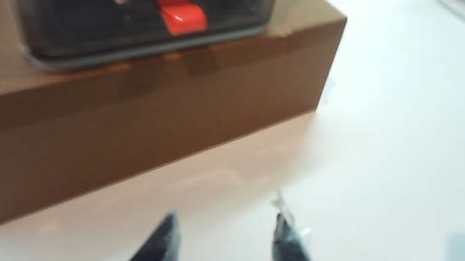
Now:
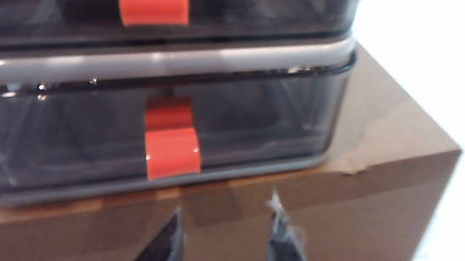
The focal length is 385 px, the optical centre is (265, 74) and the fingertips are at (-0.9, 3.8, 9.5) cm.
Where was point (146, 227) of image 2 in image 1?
[159, 79]
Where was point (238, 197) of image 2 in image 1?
[216, 56]
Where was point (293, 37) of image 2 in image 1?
out of view
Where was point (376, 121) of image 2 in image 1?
[293, 5]
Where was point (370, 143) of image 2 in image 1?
[292, 19]
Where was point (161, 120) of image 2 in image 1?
[169, 1]
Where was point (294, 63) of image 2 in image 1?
out of view
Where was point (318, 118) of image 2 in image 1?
out of view
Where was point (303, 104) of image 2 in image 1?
out of view
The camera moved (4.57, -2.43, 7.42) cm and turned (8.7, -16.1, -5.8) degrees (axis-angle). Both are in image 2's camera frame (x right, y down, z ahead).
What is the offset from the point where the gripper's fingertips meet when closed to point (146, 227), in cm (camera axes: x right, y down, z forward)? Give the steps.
Same point in image 1: (159, 79)
Lens distortion: small
With the camera's turn undone = (159, 79) rotated by (-8.7, 16.1, 5.8) degrees = (266, 132)
Shift in x = 266 - 146 = 120 px
Pixels from centre = 266 - 265 = 1 px
Depth = (focal length * move right - pixels from centre * move ahead) / shift = (385 * 4.57 - 1 * 7.42) / 120 = (1759.45 - 7.42) / 120 = 1752.03 / 120 = 14.6 cm
Right of the camera = (x - centre x) * depth / focal length = (146 - 265) * 14.6 / 385 = -4.5 cm
Down from the camera = (y - centre y) * depth / focal length = (227 - 74) * 14.6 / 385 = 5.8 cm
Offset = (right, down, depth) - fingertips = (-4.5, 5.8, 14.6) - (-0.9, 3.8, 9.5) = (-3.6, 2.0, 5.1) cm
Is that point where the fingertips would close? no
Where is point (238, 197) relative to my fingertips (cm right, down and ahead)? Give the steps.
Same point in image 1: (216, 56)
Lens distortion: small
With the camera's turn undone = (216, 56) rotated by (-8.7, 16.1, 5.8) degrees = (324, 116)
Shift in x = 324 - 238 = 86 px
Pixels from centre = 324 - 265 = 59 px
Depth = (focal length * move right - pixels from centre * move ahead) / shift = (385 * 4.57 - 59 * 7.42) / 86 = (1759.45 - 437.78) / 86 = 1321.67 / 86 = 15.4 cm
Right of the camera = (x - centre x) * depth / focal length = (238 - 265) * 15.4 / 385 = -1.1 cm
Down from the camera = (y - centre y) * depth / focal length = (197 - 74) * 15.4 / 385 = 4.9 cm
Offset = (right, down, depth) - fingertips = (-1.1, 4.9, 15.4) - (-0.9, 3.8, 9.5) = (-0.2, 1.1, 5.9) cm
Is that point where the fingertips would close? no
